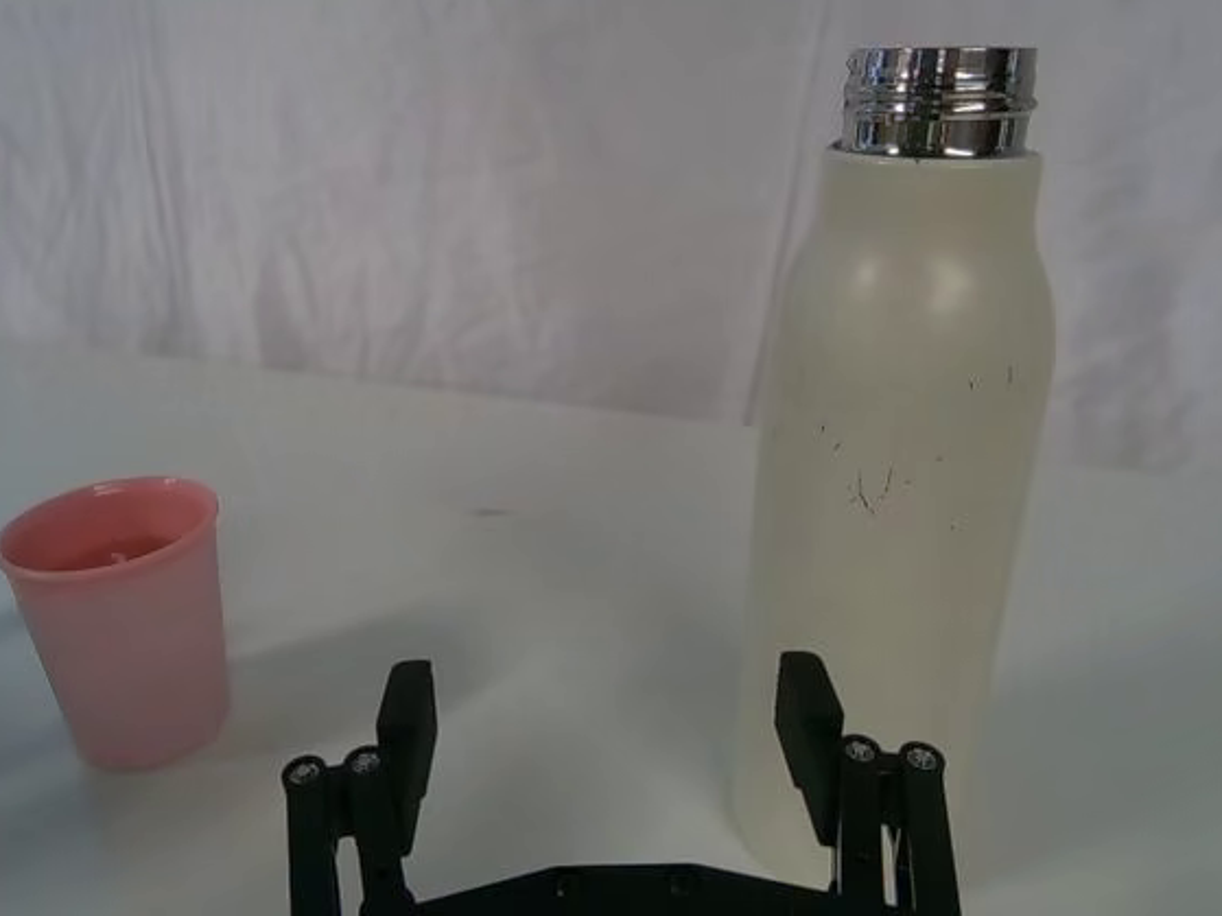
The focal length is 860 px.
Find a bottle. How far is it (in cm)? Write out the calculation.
Location: (908, 363)
Edges: (758, 439), (1028, 484)
Size in pixels = sqrt((1028 - 758)**2 + (484 - 439)**2) = 274 px
True size ~ 6.3 cm
Depth = focal length * true size / size in pixels = 860 * 6.3 / 274 = 19.8 cm
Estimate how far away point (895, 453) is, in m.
0.19
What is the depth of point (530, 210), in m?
0.64
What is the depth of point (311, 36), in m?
0.65
